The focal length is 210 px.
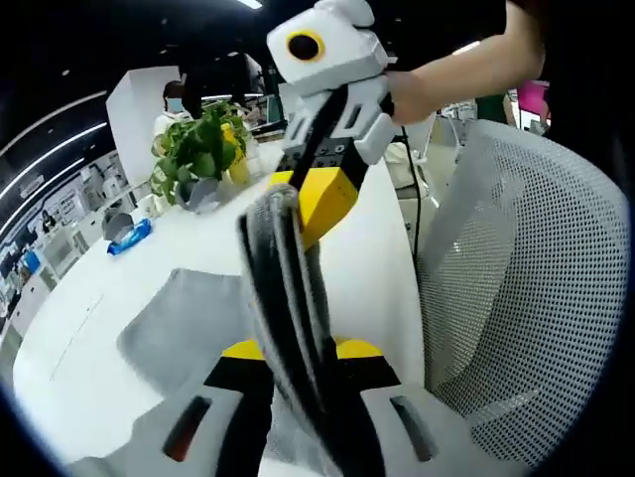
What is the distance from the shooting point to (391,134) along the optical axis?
11.5 centimetres

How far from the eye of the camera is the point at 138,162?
2218 mm

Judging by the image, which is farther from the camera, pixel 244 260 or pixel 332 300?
pixel 332 300

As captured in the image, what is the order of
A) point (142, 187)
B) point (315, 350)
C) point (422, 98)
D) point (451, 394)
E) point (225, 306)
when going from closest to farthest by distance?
point (315, 350) < point (451, 394) < point (422, 98) < point (225, 306) < point (142, 187)

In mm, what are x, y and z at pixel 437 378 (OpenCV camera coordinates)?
(112, 120, 130)

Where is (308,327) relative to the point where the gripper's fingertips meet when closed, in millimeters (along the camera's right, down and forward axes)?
(2, -12, -36)

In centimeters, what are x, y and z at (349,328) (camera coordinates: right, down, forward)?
(3.9, 8.5, 19.2)

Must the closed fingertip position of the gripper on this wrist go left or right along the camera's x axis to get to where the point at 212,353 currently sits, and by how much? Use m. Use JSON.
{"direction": "left", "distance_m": 0.100}

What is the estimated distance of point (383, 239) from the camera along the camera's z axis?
0.301 metres

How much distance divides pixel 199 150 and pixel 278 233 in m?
0.561

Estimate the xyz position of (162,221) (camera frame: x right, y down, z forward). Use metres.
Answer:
(-0.475, -0.066, 0.551)

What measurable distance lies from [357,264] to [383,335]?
0.350ft

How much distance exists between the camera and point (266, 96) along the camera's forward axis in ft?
5.123

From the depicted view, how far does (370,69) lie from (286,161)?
93 mm

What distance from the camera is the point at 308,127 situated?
0.453 ft

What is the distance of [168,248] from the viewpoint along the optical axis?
38.9cm

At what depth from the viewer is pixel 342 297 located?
227 mm

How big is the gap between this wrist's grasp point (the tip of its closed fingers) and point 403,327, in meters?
0.115

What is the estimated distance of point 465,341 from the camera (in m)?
0.127

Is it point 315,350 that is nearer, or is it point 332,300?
point 315,350

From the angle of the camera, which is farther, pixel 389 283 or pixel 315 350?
pixel 389 283

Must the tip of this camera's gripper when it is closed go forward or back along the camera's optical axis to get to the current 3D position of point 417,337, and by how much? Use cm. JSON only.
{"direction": "forward", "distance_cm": 4.3}

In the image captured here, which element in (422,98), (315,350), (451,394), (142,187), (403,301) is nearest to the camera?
(315,350)

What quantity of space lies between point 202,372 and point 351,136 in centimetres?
24.0

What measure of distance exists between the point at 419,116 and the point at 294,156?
0.152 metres

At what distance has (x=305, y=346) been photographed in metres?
0.085

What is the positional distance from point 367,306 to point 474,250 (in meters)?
0.126
